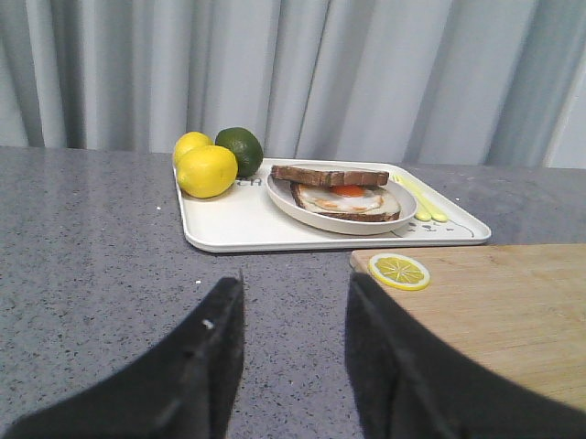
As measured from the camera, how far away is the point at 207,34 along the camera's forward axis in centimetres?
69.0

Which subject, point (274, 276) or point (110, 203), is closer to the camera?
point (274, 276)

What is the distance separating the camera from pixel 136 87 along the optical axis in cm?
69.2

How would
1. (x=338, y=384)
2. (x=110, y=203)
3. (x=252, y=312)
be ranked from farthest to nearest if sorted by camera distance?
1. (x=110, y=203)
2. (x=252, y=312)
3. (x=338, y=384)

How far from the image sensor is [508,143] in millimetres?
926

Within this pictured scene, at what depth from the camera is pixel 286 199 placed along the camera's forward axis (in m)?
0.563

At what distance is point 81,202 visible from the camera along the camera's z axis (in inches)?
20.24

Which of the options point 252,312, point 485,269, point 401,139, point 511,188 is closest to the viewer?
point 252,312

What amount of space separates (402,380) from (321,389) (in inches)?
9.86

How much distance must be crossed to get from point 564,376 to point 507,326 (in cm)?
5.7

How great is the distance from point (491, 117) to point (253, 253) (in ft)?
2.106

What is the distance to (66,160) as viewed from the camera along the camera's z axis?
62.6 centimetres

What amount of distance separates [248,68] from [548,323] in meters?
0.525

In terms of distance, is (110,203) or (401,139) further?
(401,139)

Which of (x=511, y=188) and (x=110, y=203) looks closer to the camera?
(x=110, y=203)

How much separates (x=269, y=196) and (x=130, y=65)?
0.983 feet

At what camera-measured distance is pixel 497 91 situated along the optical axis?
34.15 inches

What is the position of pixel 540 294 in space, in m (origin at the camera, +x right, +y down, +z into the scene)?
(0.238, 0.092, 0.437)

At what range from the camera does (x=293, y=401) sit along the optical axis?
293 millimetres

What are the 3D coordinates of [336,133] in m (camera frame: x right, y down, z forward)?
(0.079, -0.121, 0.830)

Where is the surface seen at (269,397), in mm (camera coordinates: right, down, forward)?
(-16, 129, 294)

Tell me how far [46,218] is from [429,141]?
26.67 inches

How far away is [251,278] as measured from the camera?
41.8 cm
